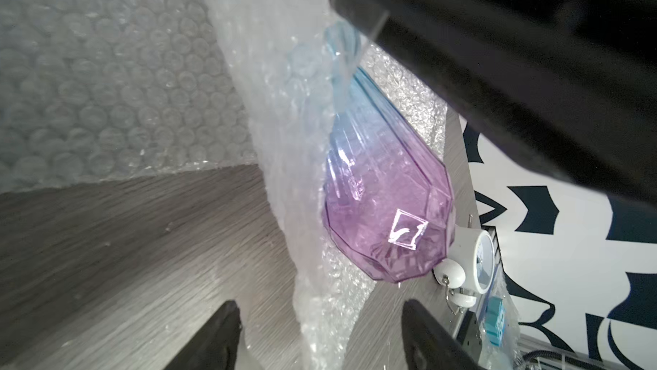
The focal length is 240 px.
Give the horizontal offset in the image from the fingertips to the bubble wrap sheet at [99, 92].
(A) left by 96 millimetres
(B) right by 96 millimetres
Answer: A
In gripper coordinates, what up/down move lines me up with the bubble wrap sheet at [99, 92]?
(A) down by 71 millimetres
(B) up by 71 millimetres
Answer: B
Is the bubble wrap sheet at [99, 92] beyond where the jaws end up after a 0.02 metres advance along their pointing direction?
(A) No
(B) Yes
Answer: B
